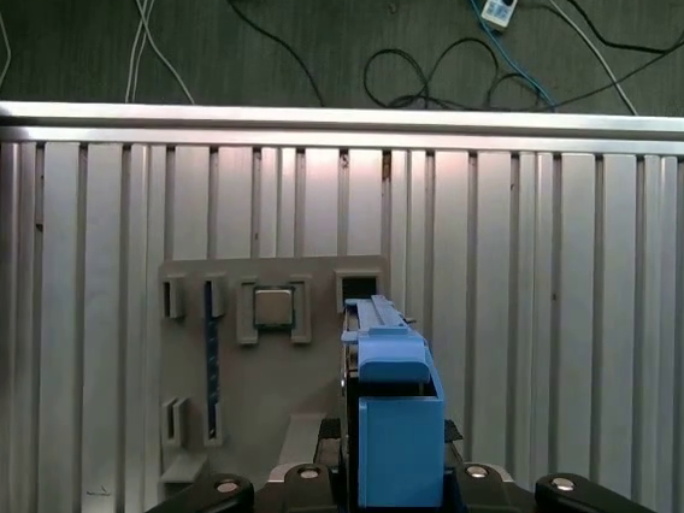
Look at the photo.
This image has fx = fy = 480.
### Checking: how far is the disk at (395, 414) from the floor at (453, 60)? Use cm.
132.8

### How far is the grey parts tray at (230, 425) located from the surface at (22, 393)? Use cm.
19.5

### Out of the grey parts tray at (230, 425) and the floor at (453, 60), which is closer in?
grey parts tray

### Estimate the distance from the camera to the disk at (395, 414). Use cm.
11.6

